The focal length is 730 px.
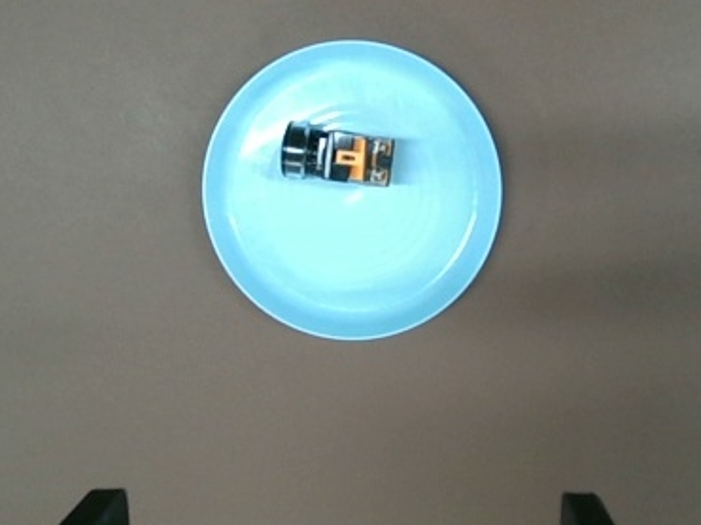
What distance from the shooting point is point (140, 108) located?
476mm

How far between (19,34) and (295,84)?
180 mm

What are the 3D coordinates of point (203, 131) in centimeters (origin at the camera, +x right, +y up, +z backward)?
(-9.4, 8.4, -47.5)

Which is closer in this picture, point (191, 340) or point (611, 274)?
point (611, 274)

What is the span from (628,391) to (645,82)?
7.97 inches

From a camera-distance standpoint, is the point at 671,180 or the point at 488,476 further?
the point at 488,476

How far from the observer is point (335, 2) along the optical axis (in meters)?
0.46

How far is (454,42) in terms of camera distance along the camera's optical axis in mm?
452

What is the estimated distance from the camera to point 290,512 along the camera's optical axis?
20.27 inches

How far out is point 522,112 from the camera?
0.46 metres

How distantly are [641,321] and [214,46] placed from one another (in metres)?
0.33

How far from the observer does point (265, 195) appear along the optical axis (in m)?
0.47

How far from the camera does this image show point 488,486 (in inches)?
19.67

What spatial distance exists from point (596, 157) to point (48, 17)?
1.177 ft

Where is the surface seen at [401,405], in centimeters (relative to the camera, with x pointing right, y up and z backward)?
(3.5, -9.6, -49.5)

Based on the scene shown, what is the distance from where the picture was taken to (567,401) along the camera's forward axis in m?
0.48

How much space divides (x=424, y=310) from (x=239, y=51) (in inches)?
7.93

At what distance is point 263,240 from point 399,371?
125mm

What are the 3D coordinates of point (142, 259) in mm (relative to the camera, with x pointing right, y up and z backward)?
(-137, 2, -493)

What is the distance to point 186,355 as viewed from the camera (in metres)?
0.50
